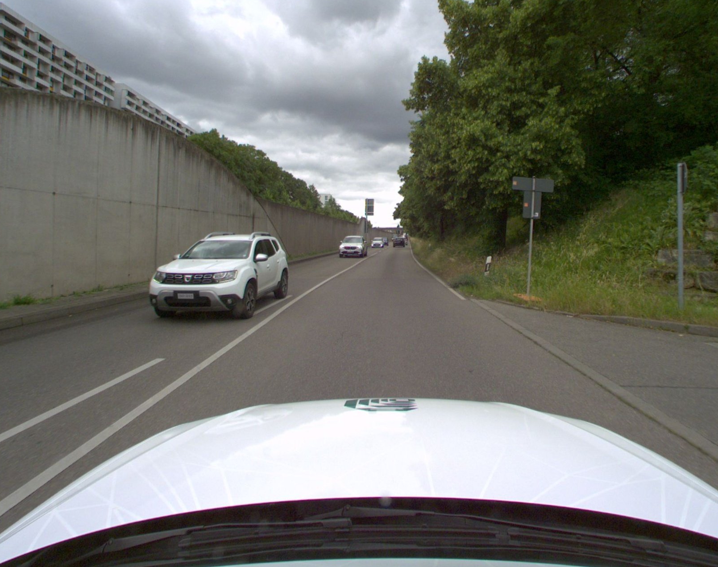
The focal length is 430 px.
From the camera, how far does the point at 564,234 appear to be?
47.8 ft

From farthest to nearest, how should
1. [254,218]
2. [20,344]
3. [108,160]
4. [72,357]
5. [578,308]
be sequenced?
[254,218] → [108,160] → [578,308] → [20,344] → [72,357]

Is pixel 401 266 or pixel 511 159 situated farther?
pixel 401 266

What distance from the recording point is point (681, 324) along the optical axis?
7.21m

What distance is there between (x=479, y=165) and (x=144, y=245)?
10.8 m

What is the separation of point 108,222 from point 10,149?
309cm

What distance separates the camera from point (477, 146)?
14118mm

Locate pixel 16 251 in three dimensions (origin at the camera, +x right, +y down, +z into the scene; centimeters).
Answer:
(-660, -64, 861)

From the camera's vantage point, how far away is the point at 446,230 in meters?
37.8

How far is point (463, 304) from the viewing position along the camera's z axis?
9665 mm

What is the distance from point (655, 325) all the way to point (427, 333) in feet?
13.2

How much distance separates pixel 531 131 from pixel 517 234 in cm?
663

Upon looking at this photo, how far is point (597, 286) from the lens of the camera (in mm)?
9158

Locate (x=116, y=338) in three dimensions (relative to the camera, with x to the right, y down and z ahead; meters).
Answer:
(-3.66, 0.80, 6.84)

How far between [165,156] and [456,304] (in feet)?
32.6

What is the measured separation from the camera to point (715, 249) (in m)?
10.2

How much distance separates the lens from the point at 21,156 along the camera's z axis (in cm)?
846

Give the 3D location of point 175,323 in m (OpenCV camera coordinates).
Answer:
(-3.20, 0.67, 7.86)

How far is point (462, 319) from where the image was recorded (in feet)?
26.3

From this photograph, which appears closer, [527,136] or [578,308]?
[578,308]

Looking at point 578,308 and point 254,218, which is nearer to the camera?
point 578,308

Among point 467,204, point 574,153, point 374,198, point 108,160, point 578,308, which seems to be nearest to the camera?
point 578,308

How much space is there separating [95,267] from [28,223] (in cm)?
217
